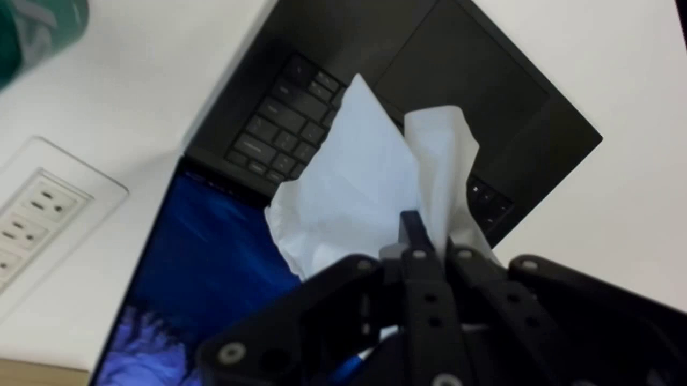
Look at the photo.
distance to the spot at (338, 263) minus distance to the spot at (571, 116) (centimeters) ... -27.4
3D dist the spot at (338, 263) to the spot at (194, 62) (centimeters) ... 23.9
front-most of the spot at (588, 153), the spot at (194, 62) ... spot at (194, 62)
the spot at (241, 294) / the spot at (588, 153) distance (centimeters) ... 38.6
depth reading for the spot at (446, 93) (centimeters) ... 34.7
